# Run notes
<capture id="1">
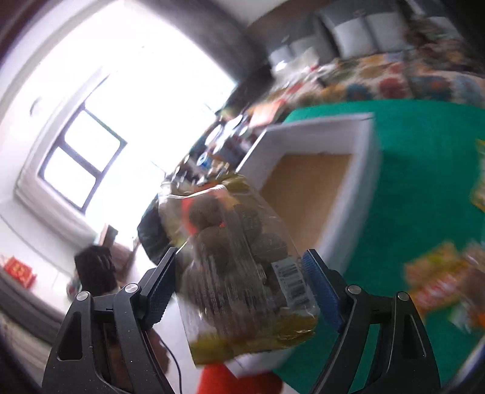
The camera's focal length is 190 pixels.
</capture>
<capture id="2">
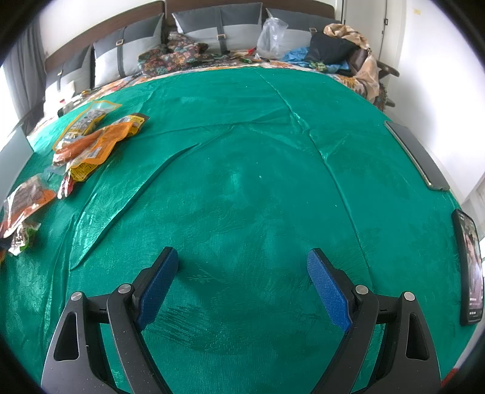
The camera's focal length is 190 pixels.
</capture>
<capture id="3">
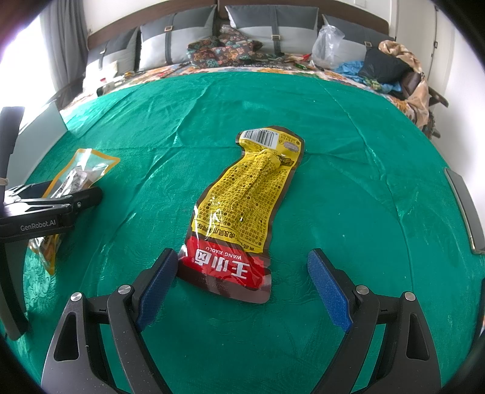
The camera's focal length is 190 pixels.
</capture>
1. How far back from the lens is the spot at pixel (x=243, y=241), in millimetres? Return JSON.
{"value_mm": 116}
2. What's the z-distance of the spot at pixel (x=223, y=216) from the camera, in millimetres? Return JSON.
{"value_mm": 124}
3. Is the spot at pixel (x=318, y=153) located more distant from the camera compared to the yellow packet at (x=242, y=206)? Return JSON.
{"value": true}
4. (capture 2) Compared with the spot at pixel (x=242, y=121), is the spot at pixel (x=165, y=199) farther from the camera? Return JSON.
{"value": false}
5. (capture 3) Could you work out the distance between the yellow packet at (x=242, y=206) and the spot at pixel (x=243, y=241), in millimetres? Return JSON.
{"value_mm": 26}
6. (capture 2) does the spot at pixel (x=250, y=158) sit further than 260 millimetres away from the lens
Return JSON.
{"value": false}
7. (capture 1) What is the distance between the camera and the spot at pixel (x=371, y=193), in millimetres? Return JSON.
{"value_mm": 281}
